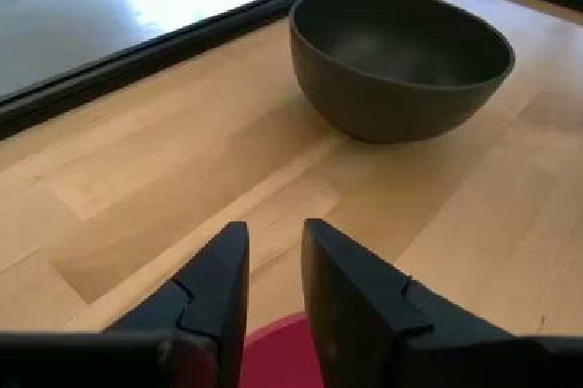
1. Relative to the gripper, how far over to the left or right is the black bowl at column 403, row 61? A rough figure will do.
Looks like 0.13 meters right.
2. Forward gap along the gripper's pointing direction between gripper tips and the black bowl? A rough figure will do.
About 0.30 meters along the axis.
